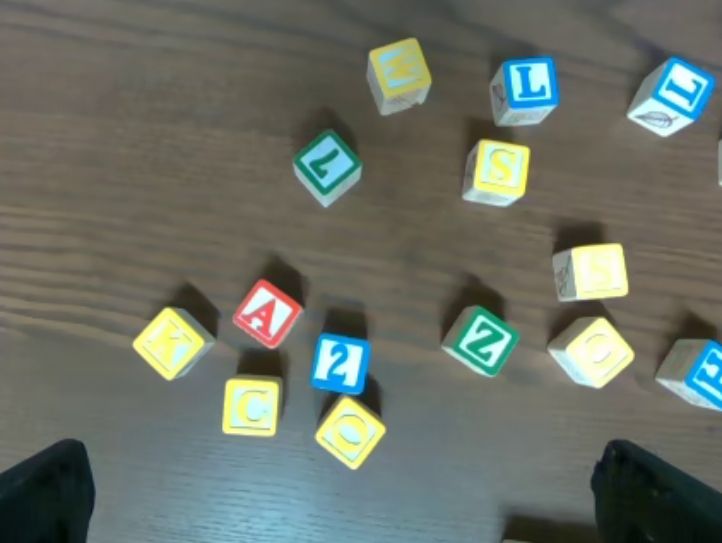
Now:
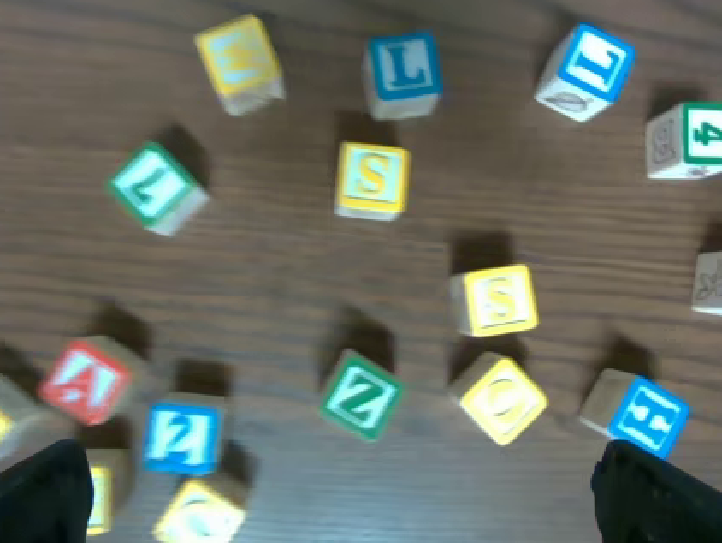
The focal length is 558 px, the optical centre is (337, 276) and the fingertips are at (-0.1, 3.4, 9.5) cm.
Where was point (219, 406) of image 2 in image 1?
[367, 343]
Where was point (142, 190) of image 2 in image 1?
[321, 166]
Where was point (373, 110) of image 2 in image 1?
[498, 117]
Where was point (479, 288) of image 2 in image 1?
[583, 260]
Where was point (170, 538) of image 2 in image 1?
[327, 443]
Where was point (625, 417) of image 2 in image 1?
[698, 372]
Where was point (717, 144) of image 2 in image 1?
out of view
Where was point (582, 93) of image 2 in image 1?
[670, 111]
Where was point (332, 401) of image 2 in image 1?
[462, 342]
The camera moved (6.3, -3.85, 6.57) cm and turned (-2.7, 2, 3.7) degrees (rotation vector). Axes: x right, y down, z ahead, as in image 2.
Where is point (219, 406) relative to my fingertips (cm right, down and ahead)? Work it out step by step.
Same point in image 1: (367, 343)
Lens distortion: small
Corrected for the turn = (367, 343) rotated by (2.7, -2, -3.7) degrees = (351, 315)
Parallax in x = 351 - 219 = 132 px
Pixels from centre = 351 - 337 = 14 px
Depth = (focal length * move right - pixels from centre * move ahead) / parallax = (558 * 6.3 - 14 * 6.57) / 132 = (3515.4 - 91.98) / 132 = 3423.42 / 132 = 25.9 cm
Right of the camera = (x - centre x) * depth / focal length = (219 - 337) * 25.9 / 558 = -5.5 cm
Down from the camera = (y - centre y) * depth / focal length = (406 - 276) * 25.9 / 558 = 6.0 cm
Offset = (right, down, depth) - fingertips = (-5.5, 6.0, 25.9) - (-0.1, 3.4, 9.5) = (-5.4, 2.6, 16.4) cm
Between the fingers? no
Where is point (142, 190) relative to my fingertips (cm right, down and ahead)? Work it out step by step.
Same point in image 1: (321, 166)
Lens distortion: small
Corrected for the turn = (321, 166) rotated by (2.7, -2, -3.7) degrees = (293, 140)
Parallax in x = 293 - 142 = 151 px
Pixels from centre = 293 - 337 = -44 px
Depth = (focal length * move right - pixels from centre * move ahead) / parallax = (558 * 6.3 - (-44) * 6.57) / 151 = (3515.4 - (-289.08)) / 151 = 3804.48 / 151 = 25.2 cm
Right of the camera = (x - centre x) * depth / focal length = (142 - 337) * 25.2 / 558 = -8.8 cm
Down from the camera = (y - centre y) * depth / focal length = (190 - 276) * 25.2 / 558 = -3.9 cm
Offset = (right, down, depth) - fingertips = (-8.8, -3.9, 25.2) - (-0.1, 3.4, 9.5) = (-8.7, -7.3, 15.7) cm
Between the fingers? no
